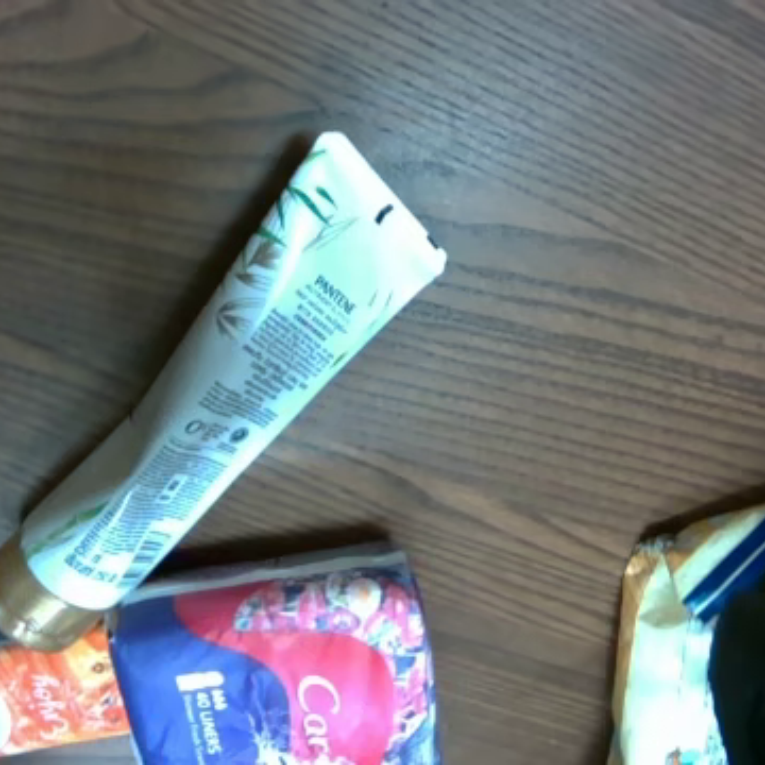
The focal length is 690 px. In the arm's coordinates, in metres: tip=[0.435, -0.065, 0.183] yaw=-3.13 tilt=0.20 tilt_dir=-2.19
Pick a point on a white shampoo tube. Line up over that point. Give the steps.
White shampoo tube: pixel (341, 256)
Going straight down, the gripper lands at: (281, 356)
Offset right in the image ~ 0.020 m
Offset up in the image ~ 0.034 m
Image right, in the arm's axes = (cos(yaw), sin(yaw)) = (cos(-3.13), sin(-3.13)) = (-1.000, -0.012)
Image up, in the arm's axes = (-sin(yaw), cos(yaw)) = (0.012, -1.000)
Move = offset right * image right + offset up * image up = 0.020 * (-1.000, -0.012) + 0.034 * (0.012, -1.000) = (-0.020, -0.034) m
Target = tip + move = (0.435, -0.065) + (-0.020, -0.034) = (0.415, -0.099) m
Length of the move = sqrt((-0.020)**2 + (-0.034)**2) = 0.039 m
Lined up to begin with (within 0.02 m)? 0.039 >= 0.02, so no
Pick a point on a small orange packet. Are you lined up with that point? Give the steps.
Small orange packet: pixel (52, 693)
Going straight down, the gripper lands at: (281, 356)
Offset right in the image ~ -0.096 m
Offset up in the image ~ -0.145 m
Image right, in the arm's axes = (cos(yaw), sin(yaw)) = (cos(-3.13), sin(-3.13)) = (-1.000, -0.012)
Image up, in the arm's axes = (-sin(yaw), cos(yaw)) = (0.012, -1.000)
Move = offset right * image right + offset up * image up = -0.096 * (-1.000, -0.012) + (-0.145) * (0.012, -1.000) = (0.094, 0.146) m
Target = tip + move = (0.435, -0.065) + (0.094, 0.146) = (0.529, 0.081) m
Length of the move = sqrt(0.094**2 + 0.146**2) = 0.174 m
Lined up (within 0.02 m)? 0.174 >= 0.02, so no
